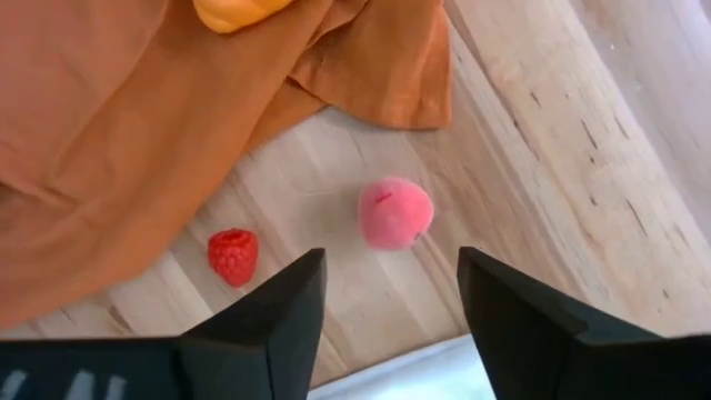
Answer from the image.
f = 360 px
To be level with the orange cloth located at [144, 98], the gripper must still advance 0.079 metres.
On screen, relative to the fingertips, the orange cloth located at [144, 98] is higher.
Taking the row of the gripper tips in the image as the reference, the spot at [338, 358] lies below it.
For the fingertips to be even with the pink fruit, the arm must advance 0.038 metres.
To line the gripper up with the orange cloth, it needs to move 0.113 metres to the left.
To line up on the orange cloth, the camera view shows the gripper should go up.
